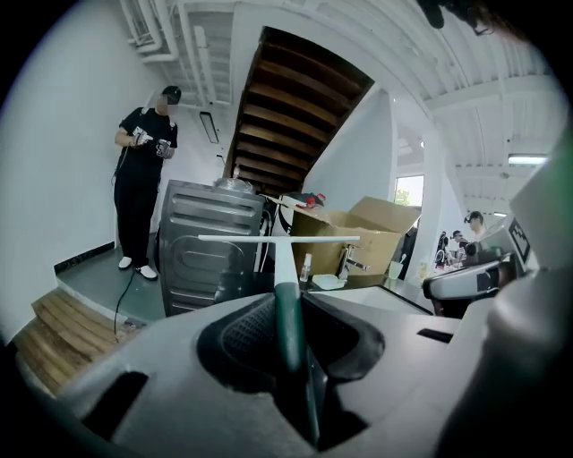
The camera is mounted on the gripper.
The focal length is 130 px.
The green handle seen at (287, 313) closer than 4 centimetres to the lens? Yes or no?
no
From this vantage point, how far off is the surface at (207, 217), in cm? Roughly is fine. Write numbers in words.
fifty-nine centimetres
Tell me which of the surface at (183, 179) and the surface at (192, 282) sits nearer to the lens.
the surface at (192, 282)
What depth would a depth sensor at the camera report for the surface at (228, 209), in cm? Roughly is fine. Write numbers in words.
sixty-two centimetres
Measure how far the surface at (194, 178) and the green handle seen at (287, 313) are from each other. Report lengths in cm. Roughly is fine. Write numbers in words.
four hundred thirty-one centimetres
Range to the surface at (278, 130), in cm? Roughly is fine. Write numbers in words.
one hundred sixty-four centimetres
